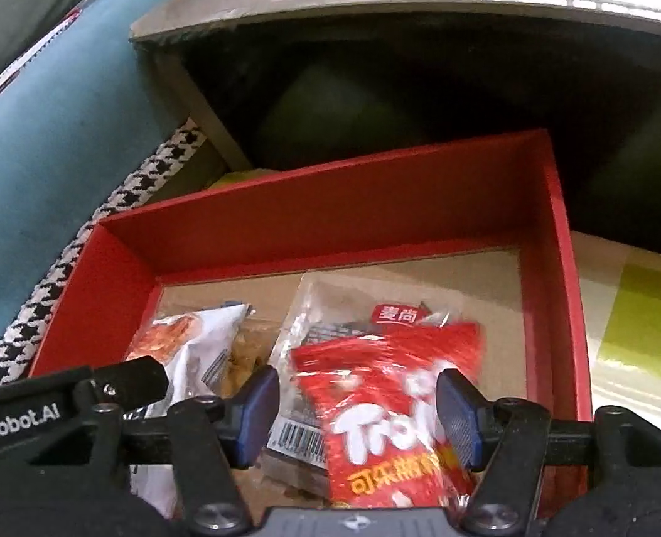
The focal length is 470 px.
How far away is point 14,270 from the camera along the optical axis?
10.10 inches

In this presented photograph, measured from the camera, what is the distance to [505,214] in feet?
0.733

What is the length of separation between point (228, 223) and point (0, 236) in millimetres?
158

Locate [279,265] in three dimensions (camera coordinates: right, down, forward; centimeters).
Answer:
(-3.2, -0.2, 29.1)

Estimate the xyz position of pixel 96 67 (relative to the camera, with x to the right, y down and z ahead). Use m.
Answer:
(-0.170, -0.143, 0.282)

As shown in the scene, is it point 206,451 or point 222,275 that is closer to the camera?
point 206,451

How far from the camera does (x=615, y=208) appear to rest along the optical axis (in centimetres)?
19.3

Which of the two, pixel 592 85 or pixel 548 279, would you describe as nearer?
pixel 592 85

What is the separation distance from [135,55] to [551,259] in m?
0.301

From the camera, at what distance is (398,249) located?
261 millimetres

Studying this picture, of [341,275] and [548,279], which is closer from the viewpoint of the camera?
[548,279]

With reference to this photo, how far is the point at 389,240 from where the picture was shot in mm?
259

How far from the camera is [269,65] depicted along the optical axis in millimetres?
249

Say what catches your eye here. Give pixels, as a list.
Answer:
- red box (555, 272)

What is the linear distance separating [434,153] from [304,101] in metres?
0.101

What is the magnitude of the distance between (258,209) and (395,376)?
5.18 inches

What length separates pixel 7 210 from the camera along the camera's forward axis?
252 millimetres

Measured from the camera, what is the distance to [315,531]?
5.4cm
